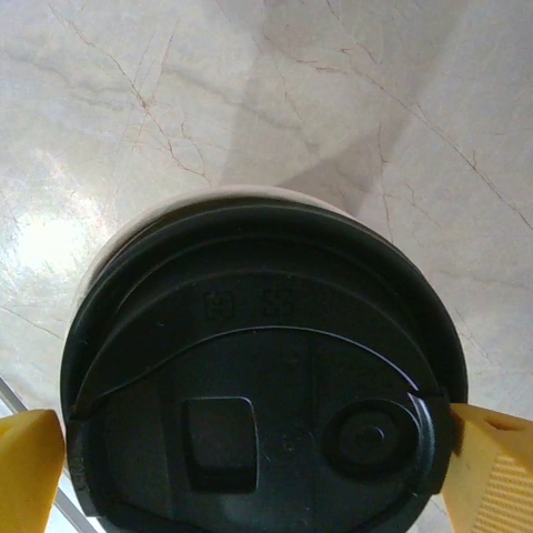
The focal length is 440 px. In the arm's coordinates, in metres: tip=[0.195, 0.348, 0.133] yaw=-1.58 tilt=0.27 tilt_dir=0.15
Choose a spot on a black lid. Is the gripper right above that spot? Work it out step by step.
Black lid: pixel (263, 369)
Going straight down, the gripper lands at: (245, 432)
Gap right in the image ≈ 0.004 m
Gap up in the image ≈ 0.019 m
Image right, in the arm's axes = (cos(yaw), sin(yaw)) = (cos(-1.58), sin(-1.58)) = (-0.009, -1.000)
Image up, in the arm's axes = (-sin(yaw), cos(yaw)) = (1.000, -0.009)
Move = gap right × image right + gap up × image up = 0.004 × (-0.009, -1.000) + 0.019 × (1.000, -0.009) = (0.019, -0.004) m
New position = tip + move = (0.195, 0.348) + (0.019, -0.004) = (0.214, 0.344) m
Distance to move = √(0.019² + (-0.004)²) = 0.019 m
Lined up (within 0.02 m)? 0.019 < 0.02, so yes
